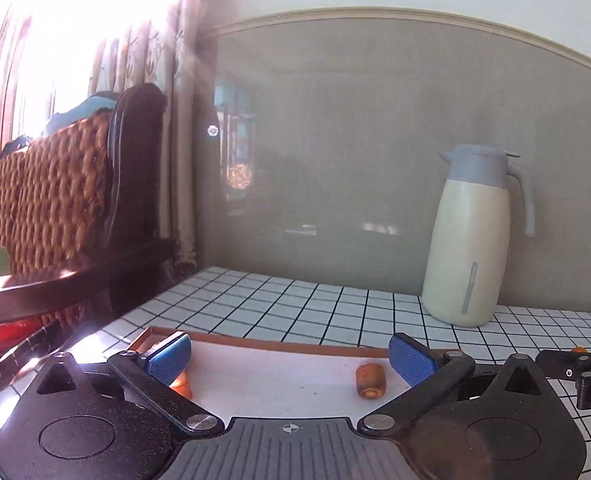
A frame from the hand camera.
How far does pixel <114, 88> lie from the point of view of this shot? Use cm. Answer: I'd estimate 57.8 centimeters.
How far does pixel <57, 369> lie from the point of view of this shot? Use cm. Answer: I'd estimate 6.7 centimeters.
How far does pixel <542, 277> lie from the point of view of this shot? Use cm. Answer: I'd estimate 46.3 centimeters.
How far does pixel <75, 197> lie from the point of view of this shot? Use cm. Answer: I'd estimate 49.9 centimeters.
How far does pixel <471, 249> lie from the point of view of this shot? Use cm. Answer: I'd estimate 38.0 centimeters.
